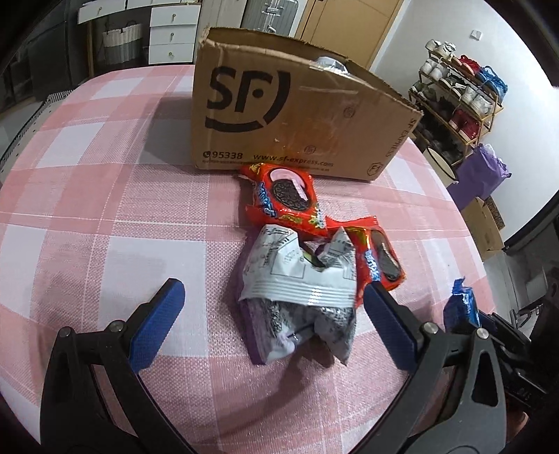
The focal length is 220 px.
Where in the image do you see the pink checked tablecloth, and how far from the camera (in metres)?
[105, 227], 0.160 metres

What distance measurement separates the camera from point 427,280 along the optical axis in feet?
0.751

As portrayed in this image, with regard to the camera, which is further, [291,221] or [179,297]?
[291,221]

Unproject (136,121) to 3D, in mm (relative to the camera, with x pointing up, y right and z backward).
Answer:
(149, -204, -245)

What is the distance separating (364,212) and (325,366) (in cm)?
18.9

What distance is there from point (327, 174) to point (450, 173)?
1.580 meters

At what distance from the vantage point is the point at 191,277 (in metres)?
0.163

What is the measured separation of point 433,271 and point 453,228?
166mm

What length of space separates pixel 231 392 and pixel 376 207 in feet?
0.898

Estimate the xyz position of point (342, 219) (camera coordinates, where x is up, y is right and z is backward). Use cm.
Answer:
(0.2, 8.0, -24.2)

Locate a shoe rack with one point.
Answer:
(458, 94)

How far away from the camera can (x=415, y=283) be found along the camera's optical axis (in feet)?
0.728

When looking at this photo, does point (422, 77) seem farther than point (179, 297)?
Yes

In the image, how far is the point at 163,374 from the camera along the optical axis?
112 mm

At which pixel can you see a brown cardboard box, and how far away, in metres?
(280, 115), 0.179 metres

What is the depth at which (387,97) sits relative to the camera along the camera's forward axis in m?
0.172

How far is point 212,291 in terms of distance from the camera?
16.2 cm

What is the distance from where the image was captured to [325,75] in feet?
0.488

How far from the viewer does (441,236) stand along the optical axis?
0.963 ft

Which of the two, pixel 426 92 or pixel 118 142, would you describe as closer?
pixel 118 142
